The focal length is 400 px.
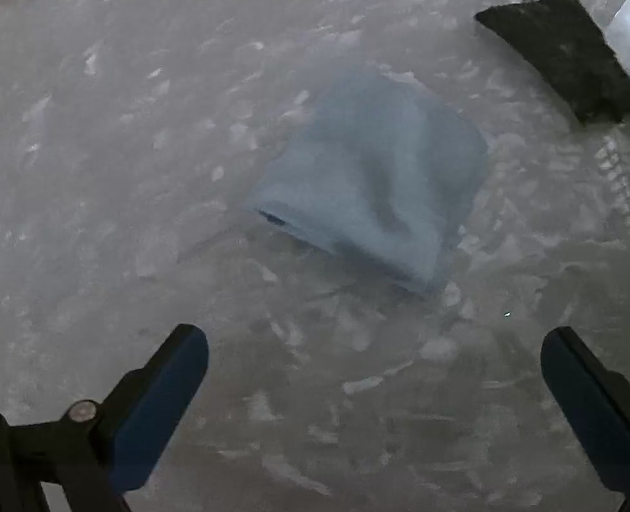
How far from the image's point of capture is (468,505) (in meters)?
0.111

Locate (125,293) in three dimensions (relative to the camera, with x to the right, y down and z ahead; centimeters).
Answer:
(-6.9, 1.5, 13.2)

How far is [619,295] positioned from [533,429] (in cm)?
6.8

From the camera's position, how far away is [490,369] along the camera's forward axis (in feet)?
0.407

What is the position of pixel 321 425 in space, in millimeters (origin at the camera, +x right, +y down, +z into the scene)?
(1, 55, 121)

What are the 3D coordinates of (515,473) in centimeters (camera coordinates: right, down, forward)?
(6.8, 8.1, 11.3)

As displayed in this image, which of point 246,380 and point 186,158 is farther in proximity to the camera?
point 186,158

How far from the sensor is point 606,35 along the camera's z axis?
0.173 meters

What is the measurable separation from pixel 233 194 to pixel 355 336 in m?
0.066

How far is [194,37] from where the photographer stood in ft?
0.538

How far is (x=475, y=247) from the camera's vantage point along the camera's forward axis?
0.136 m

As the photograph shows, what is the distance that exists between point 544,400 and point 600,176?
0.104m

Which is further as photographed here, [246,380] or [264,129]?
[264,129]

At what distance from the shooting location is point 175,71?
158mm

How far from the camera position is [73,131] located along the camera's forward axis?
15.1 centimetres

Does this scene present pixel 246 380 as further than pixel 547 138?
No

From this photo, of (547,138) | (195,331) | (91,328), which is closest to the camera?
(195,331)

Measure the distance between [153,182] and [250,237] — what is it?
1.82 inches

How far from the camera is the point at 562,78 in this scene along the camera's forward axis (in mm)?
153

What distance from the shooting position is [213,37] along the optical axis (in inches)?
6.45

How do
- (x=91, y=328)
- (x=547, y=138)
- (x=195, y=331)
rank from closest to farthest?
(x=195, y=331)
(x=91, y=328)
(x=547, y=138)

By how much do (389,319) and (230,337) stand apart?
2.09 inches

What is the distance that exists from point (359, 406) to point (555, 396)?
61 mm
